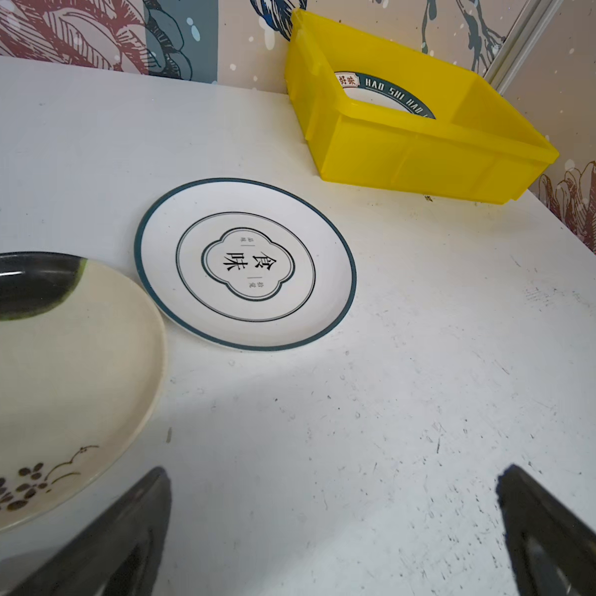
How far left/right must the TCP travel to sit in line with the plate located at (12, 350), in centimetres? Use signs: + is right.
-18.8
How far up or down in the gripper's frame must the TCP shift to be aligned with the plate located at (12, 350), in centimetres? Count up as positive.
-3.1
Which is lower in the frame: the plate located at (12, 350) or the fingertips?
the fingertips
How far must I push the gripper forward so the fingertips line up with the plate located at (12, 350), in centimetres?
10.3
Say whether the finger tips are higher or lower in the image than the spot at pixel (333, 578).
higher
